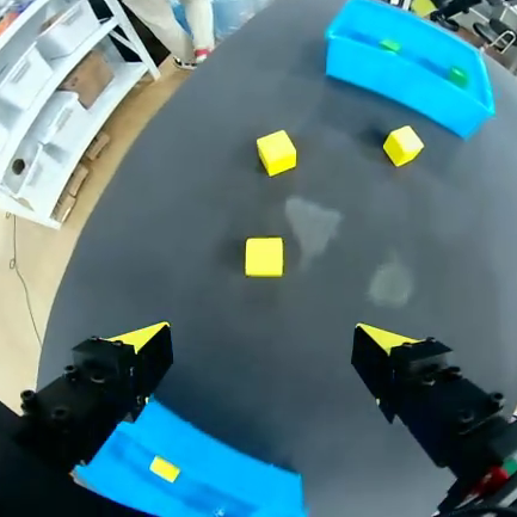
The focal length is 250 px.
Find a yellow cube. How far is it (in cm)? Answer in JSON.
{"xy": [277, 152], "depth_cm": 23.3}
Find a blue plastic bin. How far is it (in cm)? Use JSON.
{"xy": [412, 74], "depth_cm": 20.7}
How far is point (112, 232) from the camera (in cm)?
26.7
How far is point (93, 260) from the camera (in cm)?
26.2
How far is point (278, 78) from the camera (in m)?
0.294
